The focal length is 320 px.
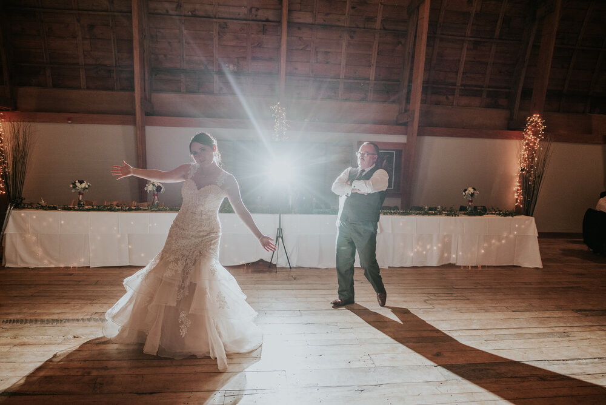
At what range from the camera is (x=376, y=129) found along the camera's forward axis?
719cm

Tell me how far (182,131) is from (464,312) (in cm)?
608

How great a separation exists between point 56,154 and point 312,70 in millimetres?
5601

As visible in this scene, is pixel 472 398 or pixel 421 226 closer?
pixel 472 398

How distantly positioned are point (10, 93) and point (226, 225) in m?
5.70

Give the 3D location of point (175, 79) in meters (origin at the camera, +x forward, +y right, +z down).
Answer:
(6.96, -2.74, -2.65)

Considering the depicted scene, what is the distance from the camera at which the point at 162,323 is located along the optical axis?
7.72 ft

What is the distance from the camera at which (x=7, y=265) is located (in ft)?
14.5

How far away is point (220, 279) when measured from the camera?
2424 mm

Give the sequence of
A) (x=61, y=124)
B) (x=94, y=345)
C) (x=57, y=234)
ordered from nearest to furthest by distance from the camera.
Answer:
(x=94, y=345)
(x=57, y=234)
(x=61, y=124)

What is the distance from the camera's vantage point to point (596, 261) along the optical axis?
5.68 metres

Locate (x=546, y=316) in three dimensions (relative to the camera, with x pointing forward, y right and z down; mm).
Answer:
(3367, 2529, 1187)

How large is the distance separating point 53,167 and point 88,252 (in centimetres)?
330

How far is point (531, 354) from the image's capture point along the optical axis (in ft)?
8.55

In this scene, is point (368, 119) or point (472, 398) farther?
point (368, 119)

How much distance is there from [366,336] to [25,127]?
7.54 meters

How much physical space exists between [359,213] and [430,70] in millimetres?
5619

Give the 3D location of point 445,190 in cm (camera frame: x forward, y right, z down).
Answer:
(749, 328, -29)

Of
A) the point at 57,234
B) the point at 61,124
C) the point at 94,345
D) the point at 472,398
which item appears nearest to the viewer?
the point at 472,398

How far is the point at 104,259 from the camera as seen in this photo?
14.8 feet

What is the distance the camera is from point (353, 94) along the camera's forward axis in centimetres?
743

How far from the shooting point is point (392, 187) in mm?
7312

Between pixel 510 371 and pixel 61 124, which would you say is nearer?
pixel 510 371
